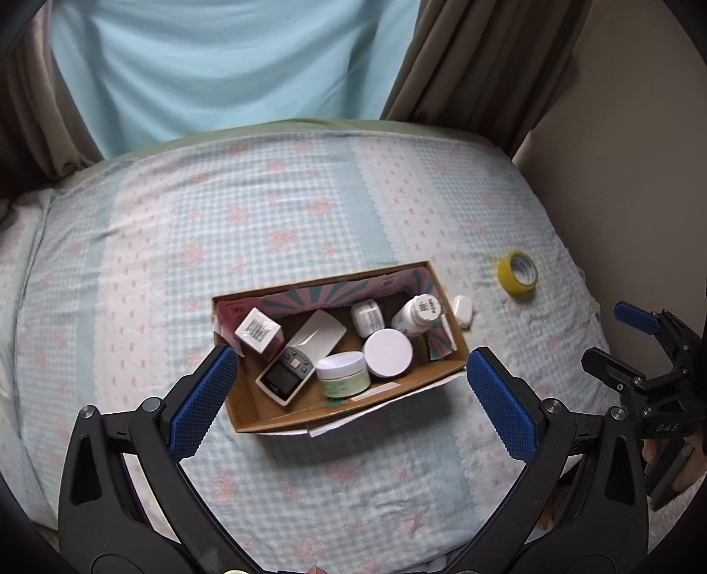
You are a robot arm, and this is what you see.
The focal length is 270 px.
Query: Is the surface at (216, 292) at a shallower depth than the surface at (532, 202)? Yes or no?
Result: Yes.
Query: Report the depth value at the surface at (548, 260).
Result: Approximately 59.5 cm.
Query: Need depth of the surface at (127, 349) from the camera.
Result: Approximately 32.8 cm.
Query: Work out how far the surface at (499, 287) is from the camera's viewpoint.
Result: Approximately 52.7 cm.
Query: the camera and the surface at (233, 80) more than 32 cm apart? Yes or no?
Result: Yes.
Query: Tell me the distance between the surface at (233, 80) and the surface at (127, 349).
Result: Approximately 81.9 cm.
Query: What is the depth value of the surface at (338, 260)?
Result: Approximately 48.4 cm.
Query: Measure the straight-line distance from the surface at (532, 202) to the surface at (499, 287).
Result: Approximately 38.6 cm.
